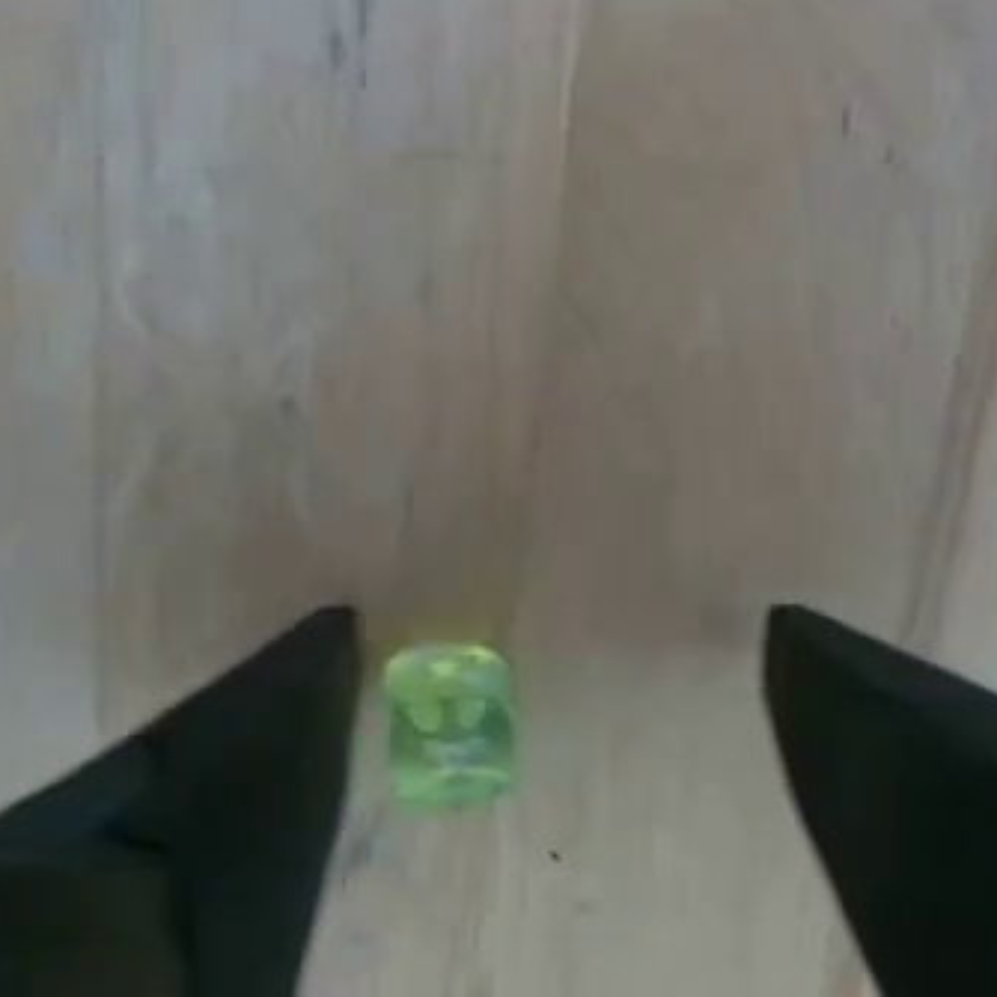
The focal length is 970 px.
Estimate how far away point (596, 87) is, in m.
0.092
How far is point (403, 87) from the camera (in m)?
0.091
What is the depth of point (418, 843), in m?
0.118
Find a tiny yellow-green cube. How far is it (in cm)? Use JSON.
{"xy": [453, 727], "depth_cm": 11.0}
